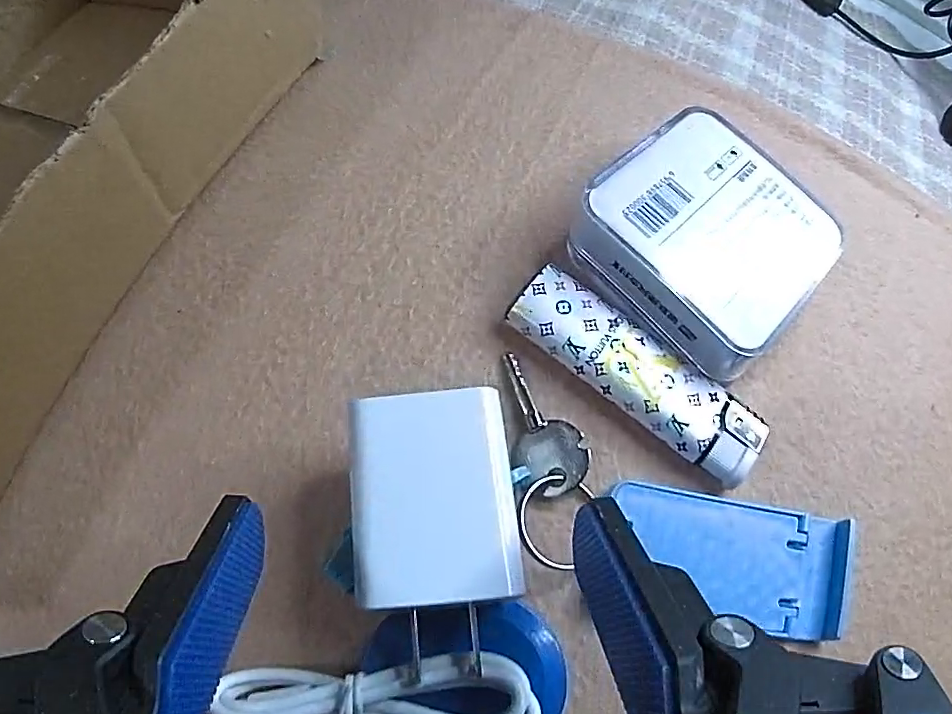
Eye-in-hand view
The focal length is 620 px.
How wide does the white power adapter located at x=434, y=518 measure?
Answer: 33 millimetres.
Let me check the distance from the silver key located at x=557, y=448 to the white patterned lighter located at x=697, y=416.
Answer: 40 millimetres.
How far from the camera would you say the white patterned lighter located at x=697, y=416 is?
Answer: 153 millimetres.
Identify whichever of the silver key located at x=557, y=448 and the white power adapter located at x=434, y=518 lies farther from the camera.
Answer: The silver key.
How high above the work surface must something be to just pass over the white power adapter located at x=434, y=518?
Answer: 37 millimetres.
